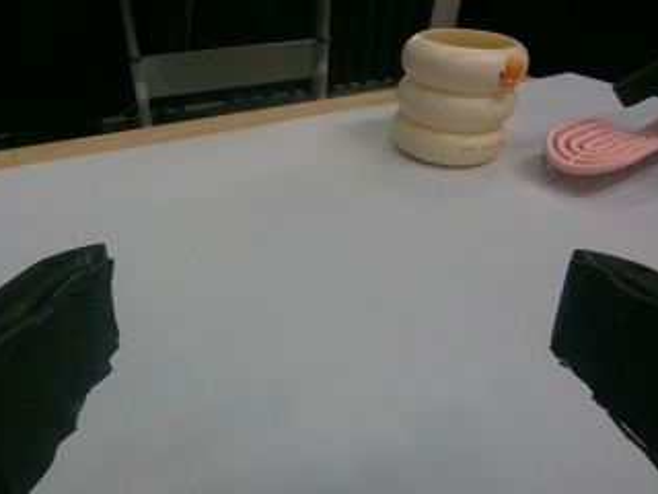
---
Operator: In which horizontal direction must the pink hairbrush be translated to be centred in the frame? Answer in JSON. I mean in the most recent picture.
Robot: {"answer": "left"}
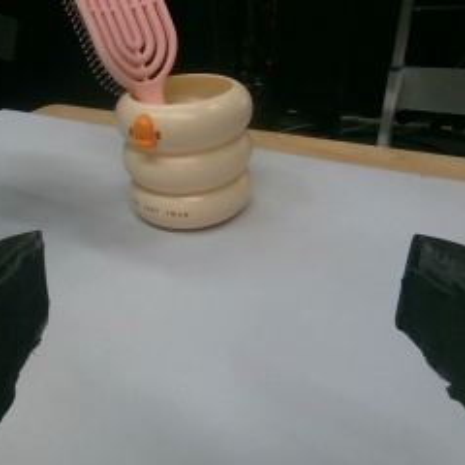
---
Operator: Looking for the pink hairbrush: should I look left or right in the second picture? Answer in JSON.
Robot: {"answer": "left"}
